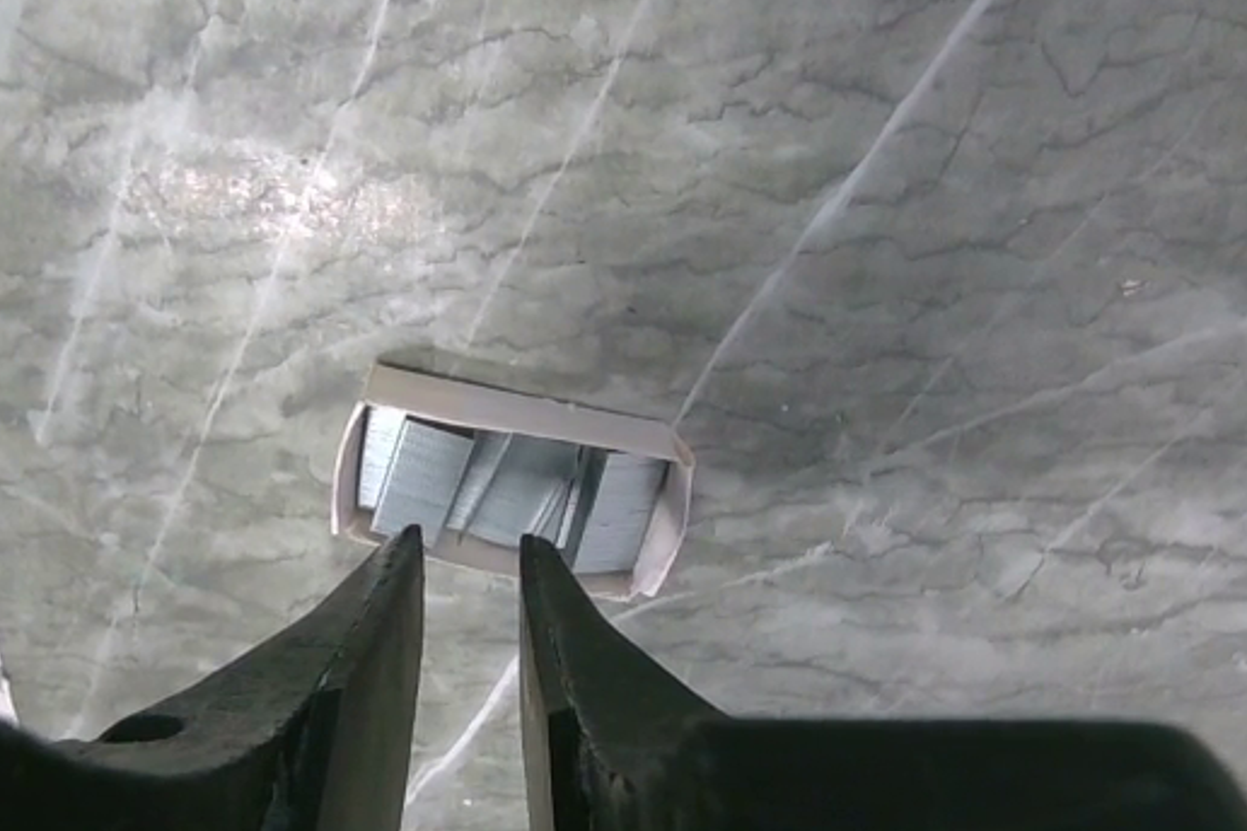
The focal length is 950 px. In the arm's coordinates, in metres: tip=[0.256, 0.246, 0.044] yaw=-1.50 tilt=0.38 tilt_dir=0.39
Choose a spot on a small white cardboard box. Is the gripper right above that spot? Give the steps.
Small white cardboard box: pixel (448, 402)
Where the gripper would land: (490, 465)
Gap right in the picture ≈ -0.008 m
Gap up in the picture ≈ 0.011 m
Picture right, in the arm's axes = (cos(yaw), sin(yaw)) = (cos(-1.50), sin(-1.50)) = (0.071, -0.997)
Picture up, in the arm's axes = (-sin(yaw), cos(yaw)) = (0.997, 0.071)
Move = gap right × picture right + gap up × picture up = -0.008 × (0.071, -0.997) + 0.011 × (0.997, 0.071) = (0.010, 0.009) m
New position = tip + move = (0.256, 0.246) + (0.010, 0.009) = (0.266, 0.255) m
Distance to move = √(0.010² + 0.009²) = 0.013 m
Lined up (within 0.02 m)? 0.013 < 0.02, so yes
